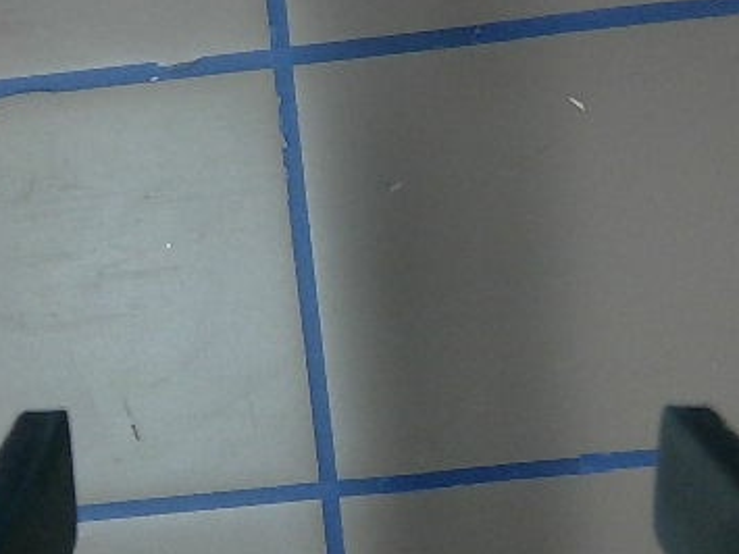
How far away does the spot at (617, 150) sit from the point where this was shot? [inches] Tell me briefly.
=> From the viewpoint of this photo, the spot at (617, 150) is 20.1in away.
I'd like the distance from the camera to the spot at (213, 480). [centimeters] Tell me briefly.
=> The spot at (213, 480) sits 54.9cm from the camera.
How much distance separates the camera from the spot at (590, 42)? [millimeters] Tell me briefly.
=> Measured from the camera, the spot at (590, 42) is 496mm away.
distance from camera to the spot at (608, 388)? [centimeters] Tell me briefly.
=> From where the picture was taken, the spot at (608, 388) is about 54.5cm away.
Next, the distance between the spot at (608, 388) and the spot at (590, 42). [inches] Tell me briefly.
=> The distance of the spot at (608, 388) from the spot at (590, 42) is about 7.3in.
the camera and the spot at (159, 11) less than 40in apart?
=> Yes
